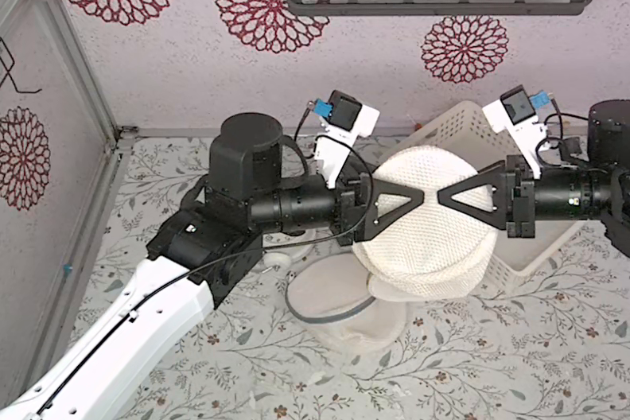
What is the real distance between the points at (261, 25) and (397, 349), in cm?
63.0
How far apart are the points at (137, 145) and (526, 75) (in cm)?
81.1
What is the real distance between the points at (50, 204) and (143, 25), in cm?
36.5
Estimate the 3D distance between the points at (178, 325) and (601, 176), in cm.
42.5
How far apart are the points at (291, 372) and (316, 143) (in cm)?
46.4
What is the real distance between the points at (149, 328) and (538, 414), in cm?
62.7
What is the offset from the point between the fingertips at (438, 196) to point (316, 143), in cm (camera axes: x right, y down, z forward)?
-13.1, -5.4, -6.1
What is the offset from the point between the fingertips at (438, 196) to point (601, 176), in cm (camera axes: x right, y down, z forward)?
15.6, -2.0, -6.1
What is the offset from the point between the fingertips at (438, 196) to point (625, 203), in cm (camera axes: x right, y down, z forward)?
16.5, 0.5, -9.5
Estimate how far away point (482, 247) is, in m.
0.66
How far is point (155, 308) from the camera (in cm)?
48.1
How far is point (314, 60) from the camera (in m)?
1.16
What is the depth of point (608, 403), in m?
0.88
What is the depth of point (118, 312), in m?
0.48
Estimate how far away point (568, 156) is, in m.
0.60
